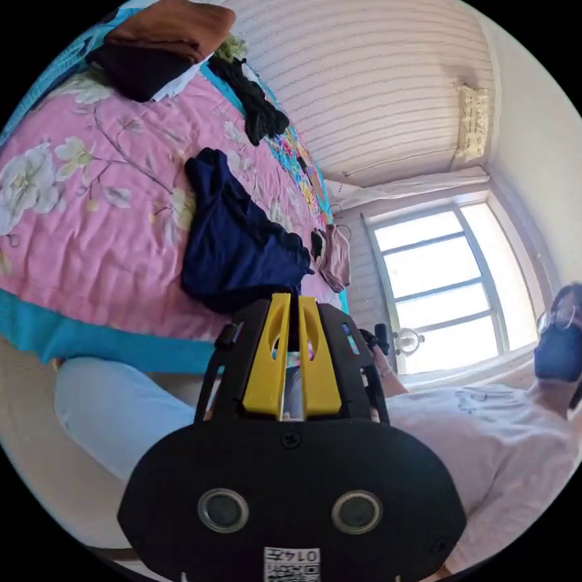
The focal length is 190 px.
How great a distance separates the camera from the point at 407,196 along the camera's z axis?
203.4 centimetres

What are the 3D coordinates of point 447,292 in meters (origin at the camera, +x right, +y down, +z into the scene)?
(1.842, 0.011, 1.756)

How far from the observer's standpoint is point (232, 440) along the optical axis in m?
0.045

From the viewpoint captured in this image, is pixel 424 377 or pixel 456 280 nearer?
pixel 424 377

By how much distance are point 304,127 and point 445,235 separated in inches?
86.09

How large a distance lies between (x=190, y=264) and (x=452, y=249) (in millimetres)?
2770

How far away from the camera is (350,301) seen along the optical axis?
211.8cm

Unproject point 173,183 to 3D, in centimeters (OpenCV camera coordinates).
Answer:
(-22.3, -20.2, 28.2)

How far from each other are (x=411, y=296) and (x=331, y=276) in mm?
1525

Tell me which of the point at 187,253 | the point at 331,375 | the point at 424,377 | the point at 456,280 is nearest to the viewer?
the point at 331,375

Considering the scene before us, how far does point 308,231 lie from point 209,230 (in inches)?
28.57

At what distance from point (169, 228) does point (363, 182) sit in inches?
105.77

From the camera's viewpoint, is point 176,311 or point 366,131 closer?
point 176,311

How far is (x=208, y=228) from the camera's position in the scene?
0.338 m

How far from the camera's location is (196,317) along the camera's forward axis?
31.0 centimetres

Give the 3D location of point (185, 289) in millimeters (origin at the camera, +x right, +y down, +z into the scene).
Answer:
(-181, -3, 295)

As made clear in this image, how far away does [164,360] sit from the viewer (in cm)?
26.7

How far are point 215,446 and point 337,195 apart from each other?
102.79 inches

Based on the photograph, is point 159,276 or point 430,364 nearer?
point 159,276

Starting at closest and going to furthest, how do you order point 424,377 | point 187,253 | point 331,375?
point 331,375 < point 187,253 < point 424,377

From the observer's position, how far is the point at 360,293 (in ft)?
6.869

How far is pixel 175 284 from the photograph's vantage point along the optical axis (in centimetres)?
27.8

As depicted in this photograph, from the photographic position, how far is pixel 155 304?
9.56 inches
